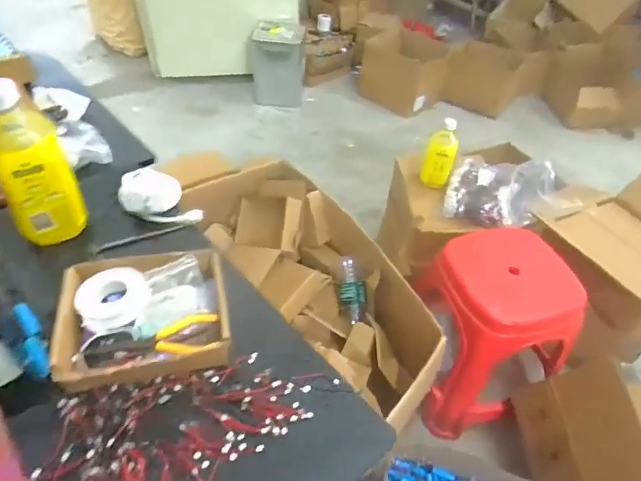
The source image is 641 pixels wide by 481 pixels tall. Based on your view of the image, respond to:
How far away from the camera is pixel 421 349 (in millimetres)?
980

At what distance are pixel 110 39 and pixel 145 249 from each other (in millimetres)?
1947

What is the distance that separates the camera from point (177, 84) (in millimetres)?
2257

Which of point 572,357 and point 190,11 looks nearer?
point 572,357

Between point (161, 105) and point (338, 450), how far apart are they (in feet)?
6.839

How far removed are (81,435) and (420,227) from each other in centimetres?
92.3

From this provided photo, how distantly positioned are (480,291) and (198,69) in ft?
5.924

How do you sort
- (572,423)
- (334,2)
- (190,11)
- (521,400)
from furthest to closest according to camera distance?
(334,2)
(190,11)
(521,400)
(572,423)

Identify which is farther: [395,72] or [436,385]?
[395,72]

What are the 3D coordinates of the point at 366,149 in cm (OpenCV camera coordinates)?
(20.1, -39.3, 197.0)

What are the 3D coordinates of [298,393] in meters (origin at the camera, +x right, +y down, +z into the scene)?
(-0.023, 0.165, 0.493)

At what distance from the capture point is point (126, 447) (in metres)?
0.437

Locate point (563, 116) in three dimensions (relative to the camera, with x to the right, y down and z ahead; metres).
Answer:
(1.139, -0.579, 2.108)

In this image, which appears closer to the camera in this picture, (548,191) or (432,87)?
(548,191)

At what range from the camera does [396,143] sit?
1903mm

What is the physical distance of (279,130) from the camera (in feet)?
7.115

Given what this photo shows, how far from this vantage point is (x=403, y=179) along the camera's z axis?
4.105 ft

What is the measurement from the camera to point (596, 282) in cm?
104.0

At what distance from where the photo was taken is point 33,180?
528 millimetres

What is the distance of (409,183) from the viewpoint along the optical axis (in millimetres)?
1239

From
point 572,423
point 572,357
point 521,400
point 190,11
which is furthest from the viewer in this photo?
point 190,11

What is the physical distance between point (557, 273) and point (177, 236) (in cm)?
79.0

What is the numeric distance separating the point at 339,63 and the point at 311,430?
207.0 cm
